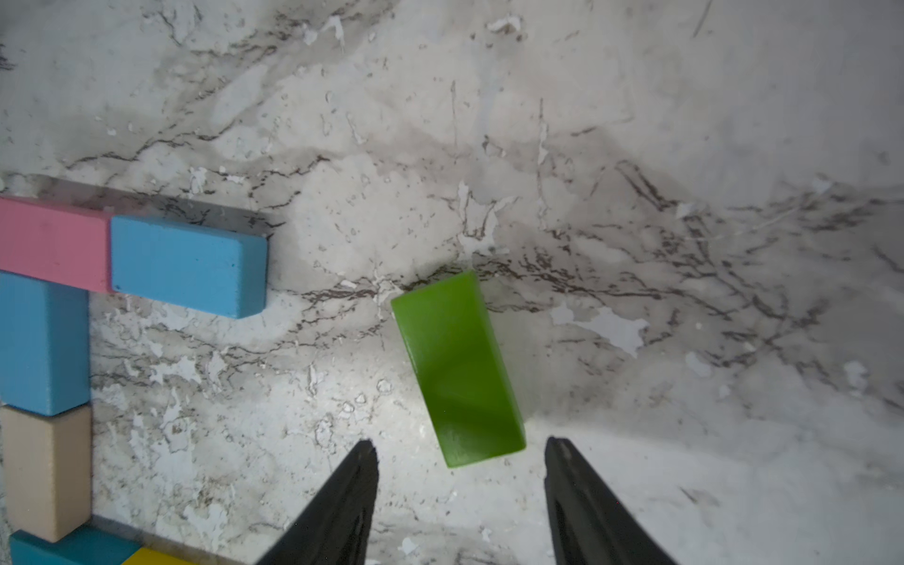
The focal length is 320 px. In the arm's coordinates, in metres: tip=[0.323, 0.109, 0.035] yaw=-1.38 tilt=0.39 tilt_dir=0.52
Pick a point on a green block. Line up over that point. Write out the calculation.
Green block: at (440, 314)
Going straight down, the gripper lands at: (461, 432)
Offset right in the picture ≈ -0.007 m
Offset up in the picture ≈ 0.039 m
Picture right, in the arm's axes = (cos(yaw), sin(yaw)) = (cos(-1.38), sin(-1.38)) = (0.190, -0.982)
Picture up, in the arm's axes = (-sin(yaw), cos(yaw)) = (0.982, 0.190)
Move = offset right × picture right + offset up × picture up = -0.007 × (0.190, -0.982) + 0.039 × (0.982, 0.190) = (0.037, 0.014) m
Goal = tip + move = (0.323, 0.109) + (0.037, 0.014) = (0.360, 0.123) m
Length of the move = √(0.037² + 0.014²) = 0.040 m
Already lined up (within 0.02 m)? 0.040 ≥ 0.02, so no
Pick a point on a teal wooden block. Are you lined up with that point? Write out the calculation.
Teal wooden block: at (89, 546)
Going straight down, the gripper lands at: (461, 432)
Offset right in the picture ≈ -0.184 m
Offset up in the picture ≈ -0.076 m
Picture right, in the arm's axes = (cos(yaw), sin(yaw)) = (cos(-1.38), sin(-1.38)) = (0.190, -0.982)
Picture up, in the arm's axes = (-sin(yaw), cos(yaw)) = (0.982, 0.190)
Move = offset right × picture right + offset up × picture up = -0.184 × (0.190, -0.982) + (-0.076) × (0.982, 0.190) = (-0.110, 0.166) m
Goal = tip + move = (0.323, 0.109) + (-0.110, 0.166) = (0.213, 0.275) m
Length of the move = √((-0.110)² + 0.166²) = 0.199 m
Lined up (within 0.02 m)? 0.199 ≥ 0.02, so no
